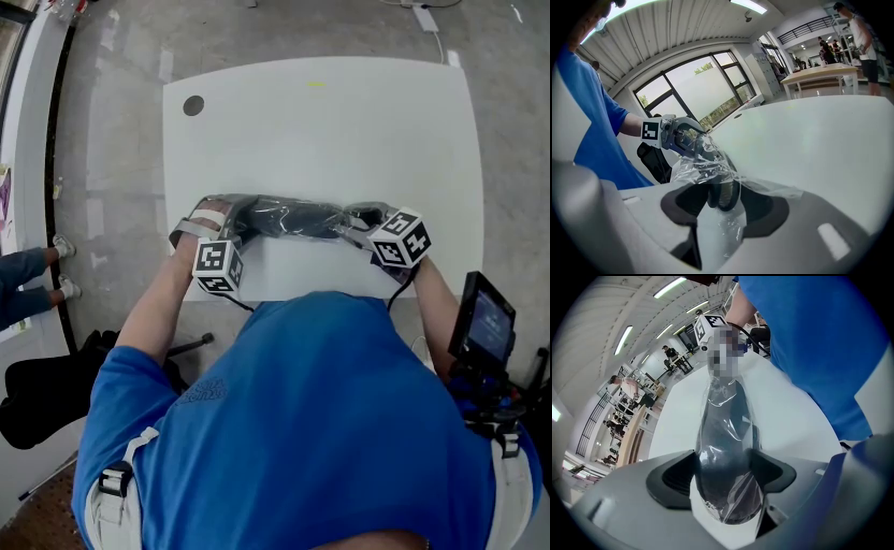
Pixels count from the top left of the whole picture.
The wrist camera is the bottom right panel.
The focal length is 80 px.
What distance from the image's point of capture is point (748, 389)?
0.246 metres

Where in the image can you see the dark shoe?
(726, 436)

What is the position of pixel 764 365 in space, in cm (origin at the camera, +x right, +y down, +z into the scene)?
(16.7, -18.4, 27.6)

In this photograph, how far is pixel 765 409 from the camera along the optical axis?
188mm

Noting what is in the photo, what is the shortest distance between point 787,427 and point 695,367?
3.912 meters

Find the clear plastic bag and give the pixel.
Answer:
(733, 493)

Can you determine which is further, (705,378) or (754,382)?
(705,378)

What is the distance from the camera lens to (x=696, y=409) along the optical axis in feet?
0.975

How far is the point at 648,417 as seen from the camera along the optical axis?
2.786m

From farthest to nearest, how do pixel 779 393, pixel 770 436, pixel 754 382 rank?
pixel 754 382 → pixel 779 393 → pixel 770 436

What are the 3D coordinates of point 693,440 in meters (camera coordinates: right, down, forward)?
(-0.086, 0.087, 0.226)

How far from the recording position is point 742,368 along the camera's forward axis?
32.1 cm

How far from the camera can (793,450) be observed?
0.116m

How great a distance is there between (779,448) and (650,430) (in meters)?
3.166

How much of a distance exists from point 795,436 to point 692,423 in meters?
0.288

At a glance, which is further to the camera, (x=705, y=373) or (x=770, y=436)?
(x=705, y=373)

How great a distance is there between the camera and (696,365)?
3370 millimetres

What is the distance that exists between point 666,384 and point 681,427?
515.5cm

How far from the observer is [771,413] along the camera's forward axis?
6.88 inches
